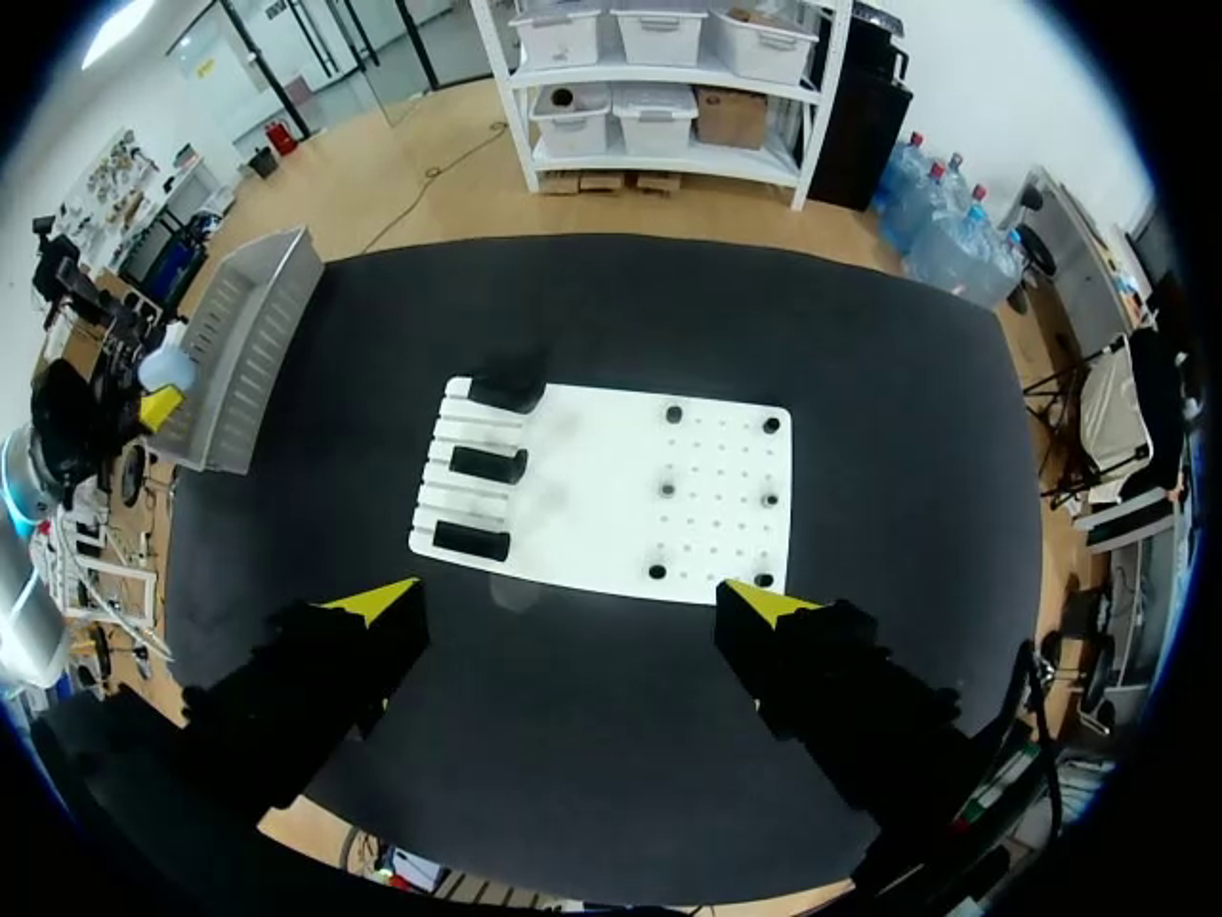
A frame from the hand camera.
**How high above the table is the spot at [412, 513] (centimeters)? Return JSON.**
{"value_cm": 0.0}

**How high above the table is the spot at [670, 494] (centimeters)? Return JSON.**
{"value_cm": 1.6}

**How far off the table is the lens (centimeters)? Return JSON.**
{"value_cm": 30.2}

